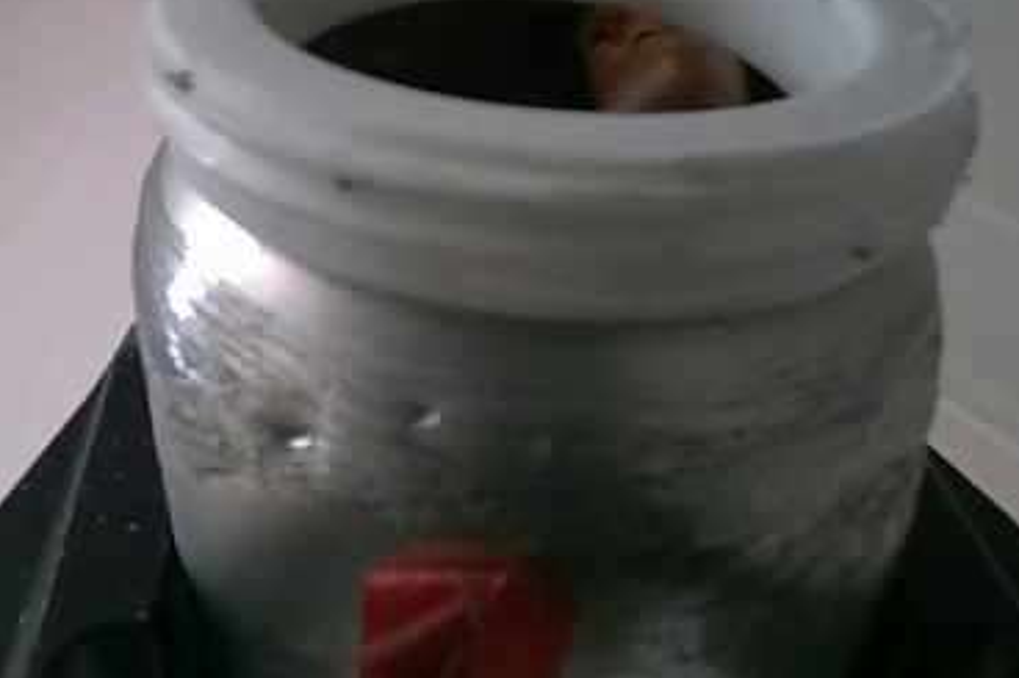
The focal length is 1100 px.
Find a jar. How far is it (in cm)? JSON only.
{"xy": [624, 350], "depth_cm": 5.3}
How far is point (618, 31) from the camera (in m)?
0.067
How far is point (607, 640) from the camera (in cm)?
5.6
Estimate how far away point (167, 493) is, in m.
0.064
